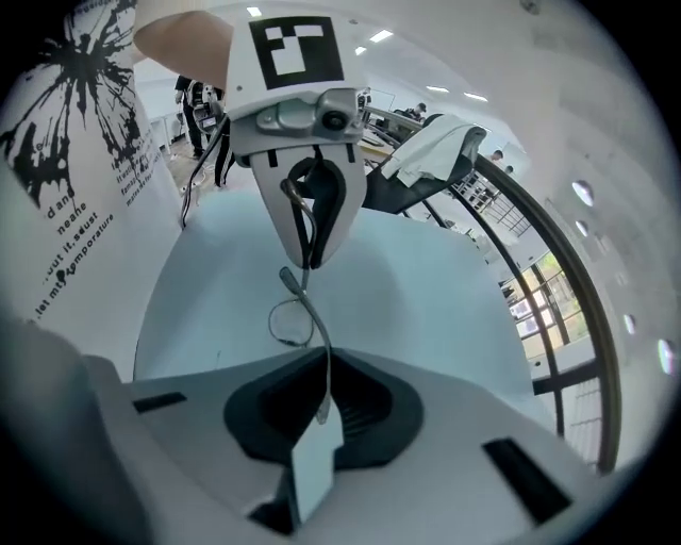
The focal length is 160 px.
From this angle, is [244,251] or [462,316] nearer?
[244,251]

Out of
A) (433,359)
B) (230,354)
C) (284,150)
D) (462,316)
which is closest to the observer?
(284,150)

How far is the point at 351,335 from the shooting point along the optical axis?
19.7 cm

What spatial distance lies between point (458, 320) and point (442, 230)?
299 mm

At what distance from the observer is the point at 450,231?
0.45m

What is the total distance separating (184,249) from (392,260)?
0.36m

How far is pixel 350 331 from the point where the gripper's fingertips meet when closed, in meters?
0.10

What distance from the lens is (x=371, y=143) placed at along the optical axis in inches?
34.79

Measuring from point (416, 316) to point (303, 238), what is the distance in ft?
0.71

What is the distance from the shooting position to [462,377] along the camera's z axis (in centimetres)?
19.2

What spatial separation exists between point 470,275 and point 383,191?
1.803 ft

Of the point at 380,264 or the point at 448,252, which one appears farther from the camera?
the point at 448,252

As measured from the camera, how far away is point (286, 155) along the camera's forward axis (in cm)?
10.6

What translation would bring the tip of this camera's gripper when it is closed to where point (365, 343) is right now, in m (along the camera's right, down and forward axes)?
(0.048, 0.041, 0.088)

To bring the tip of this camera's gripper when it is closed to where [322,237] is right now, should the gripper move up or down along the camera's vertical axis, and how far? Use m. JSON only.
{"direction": "up", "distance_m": 0.083}

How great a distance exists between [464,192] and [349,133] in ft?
16.17

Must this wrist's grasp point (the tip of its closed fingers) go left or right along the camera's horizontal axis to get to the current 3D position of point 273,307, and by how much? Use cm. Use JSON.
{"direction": "left", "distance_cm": 6.8}

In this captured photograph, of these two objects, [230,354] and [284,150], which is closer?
[284,150]

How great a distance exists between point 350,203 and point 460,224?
4.19 metres

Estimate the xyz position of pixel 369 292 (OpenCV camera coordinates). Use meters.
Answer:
(0.055, 0.033, 0.241)

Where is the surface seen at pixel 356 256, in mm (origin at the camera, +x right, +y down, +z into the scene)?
(40, -26, 276)

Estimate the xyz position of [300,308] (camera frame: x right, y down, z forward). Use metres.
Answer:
(-0.043, 0.048, 0.200)

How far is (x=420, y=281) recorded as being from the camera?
0.930 ft

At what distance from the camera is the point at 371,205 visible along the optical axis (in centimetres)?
78.2

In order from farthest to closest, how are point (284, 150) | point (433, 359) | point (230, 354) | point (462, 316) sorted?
point (462, 316) > point (433, 359) > point (230, 354) > point (284, 150)

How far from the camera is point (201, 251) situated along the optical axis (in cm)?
20.4

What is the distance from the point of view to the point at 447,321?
0.809ft
